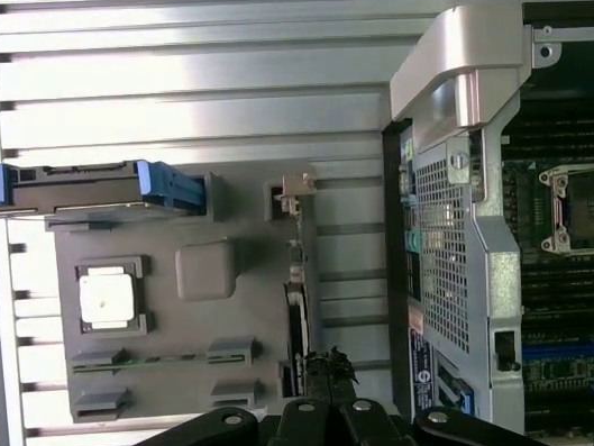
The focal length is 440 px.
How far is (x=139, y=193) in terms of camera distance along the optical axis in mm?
221

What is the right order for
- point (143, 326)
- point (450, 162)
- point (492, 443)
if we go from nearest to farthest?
point (492, 443)
point (450, 162)
point (143, 326)

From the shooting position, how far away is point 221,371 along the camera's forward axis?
0.369m

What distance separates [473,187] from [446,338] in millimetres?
103

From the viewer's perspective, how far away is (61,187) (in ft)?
0.727

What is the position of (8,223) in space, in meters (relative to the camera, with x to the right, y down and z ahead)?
(-0.246, 0.000, 0.379)

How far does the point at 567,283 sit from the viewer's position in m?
0.358

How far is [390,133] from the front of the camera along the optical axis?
358 millimetres

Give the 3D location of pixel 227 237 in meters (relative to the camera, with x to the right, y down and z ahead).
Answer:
(-0.058, 0.012, 0.369)

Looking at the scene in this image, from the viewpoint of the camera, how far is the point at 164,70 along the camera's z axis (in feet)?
1.242

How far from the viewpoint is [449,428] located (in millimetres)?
96

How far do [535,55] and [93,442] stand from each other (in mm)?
431

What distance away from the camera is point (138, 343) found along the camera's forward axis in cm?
37.0

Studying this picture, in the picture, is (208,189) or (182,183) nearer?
(182,183)

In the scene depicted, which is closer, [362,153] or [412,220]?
[412,220]

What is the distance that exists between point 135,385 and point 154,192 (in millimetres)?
225

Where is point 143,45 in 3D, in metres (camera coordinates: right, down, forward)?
(-0.130, -0.150, 0.379)

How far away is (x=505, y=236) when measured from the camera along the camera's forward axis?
21.6 centimetres

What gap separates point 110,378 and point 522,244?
360mm

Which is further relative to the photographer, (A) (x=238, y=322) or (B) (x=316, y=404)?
(A) (x=238, y=322)

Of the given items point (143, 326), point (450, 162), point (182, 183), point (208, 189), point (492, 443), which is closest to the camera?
point (492, 443)

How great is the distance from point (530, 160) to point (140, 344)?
35.8 cm

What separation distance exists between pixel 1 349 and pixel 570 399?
1.599 ft
